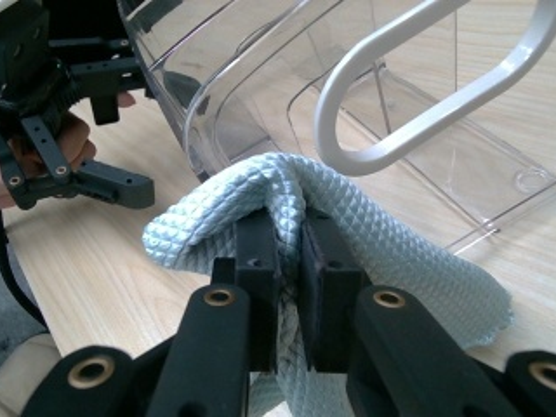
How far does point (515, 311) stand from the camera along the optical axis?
0.560ft

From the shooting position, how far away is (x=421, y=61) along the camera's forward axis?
0.295 metres

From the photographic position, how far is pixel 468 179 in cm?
21.8

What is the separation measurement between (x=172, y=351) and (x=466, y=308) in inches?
4.60

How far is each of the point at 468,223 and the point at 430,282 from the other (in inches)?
3.96

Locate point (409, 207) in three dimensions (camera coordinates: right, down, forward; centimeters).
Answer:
(7.3, -0.1, 21.9)

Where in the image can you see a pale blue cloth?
(362,242)

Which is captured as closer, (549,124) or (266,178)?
(266,178)

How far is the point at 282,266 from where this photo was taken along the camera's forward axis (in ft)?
0.296

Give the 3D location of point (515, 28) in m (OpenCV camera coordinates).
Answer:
(0.169, -0.129, 0.284)

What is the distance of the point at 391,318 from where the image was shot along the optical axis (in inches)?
2.49

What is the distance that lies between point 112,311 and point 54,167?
0.104 meters

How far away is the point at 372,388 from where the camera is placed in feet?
0.212

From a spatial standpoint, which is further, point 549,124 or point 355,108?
point 355,108

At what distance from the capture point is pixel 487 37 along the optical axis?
0.288 meters

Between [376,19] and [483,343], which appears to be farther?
[376,19]

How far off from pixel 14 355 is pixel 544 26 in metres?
0.462

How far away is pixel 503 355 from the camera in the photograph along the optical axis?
0.521ft
